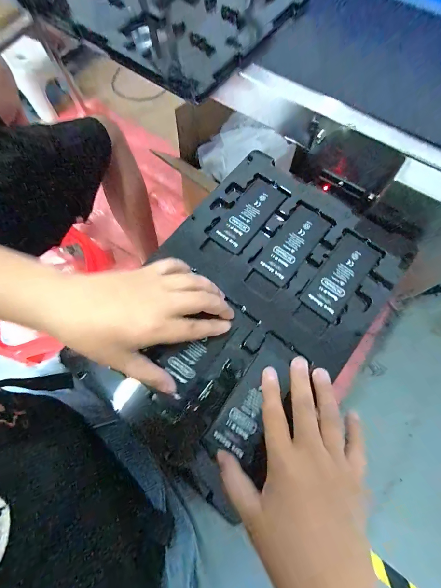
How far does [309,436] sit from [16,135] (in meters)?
0.803

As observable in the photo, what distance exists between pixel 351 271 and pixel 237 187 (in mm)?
163

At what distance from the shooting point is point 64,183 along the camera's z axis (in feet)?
2.426

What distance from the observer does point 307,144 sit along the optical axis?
0.344m

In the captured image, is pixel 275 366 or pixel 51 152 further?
pixel 51 152

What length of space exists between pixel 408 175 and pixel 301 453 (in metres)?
0.275

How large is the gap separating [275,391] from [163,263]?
15.3 cm

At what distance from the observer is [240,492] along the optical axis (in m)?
0.212

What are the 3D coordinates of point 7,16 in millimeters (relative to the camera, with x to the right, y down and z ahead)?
(-789, -1031, 1044)

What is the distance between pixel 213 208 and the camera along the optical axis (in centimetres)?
33.1

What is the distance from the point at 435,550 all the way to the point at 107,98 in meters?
2.309

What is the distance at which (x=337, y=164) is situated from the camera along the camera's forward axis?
34.0 centimetres

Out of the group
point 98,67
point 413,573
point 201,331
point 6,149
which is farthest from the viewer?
point 98,67

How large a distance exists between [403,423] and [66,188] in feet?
4.464

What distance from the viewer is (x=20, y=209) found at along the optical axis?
0.731 meters

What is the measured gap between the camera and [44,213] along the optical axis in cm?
76.3

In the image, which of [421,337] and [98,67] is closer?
[421,337]

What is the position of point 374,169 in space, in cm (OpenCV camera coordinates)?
(17.8, -14.4, 32.5)

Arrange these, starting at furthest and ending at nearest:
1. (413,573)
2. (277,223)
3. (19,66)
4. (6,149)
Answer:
(19,66)
(413,573)
(6,149)
(277,223)

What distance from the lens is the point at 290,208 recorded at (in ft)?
1.068

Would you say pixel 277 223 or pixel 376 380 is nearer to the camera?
pixel 277 223

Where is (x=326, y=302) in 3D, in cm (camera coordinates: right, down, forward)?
(11.1, 0.9, 29.4)

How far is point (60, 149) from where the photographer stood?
0.677 metres
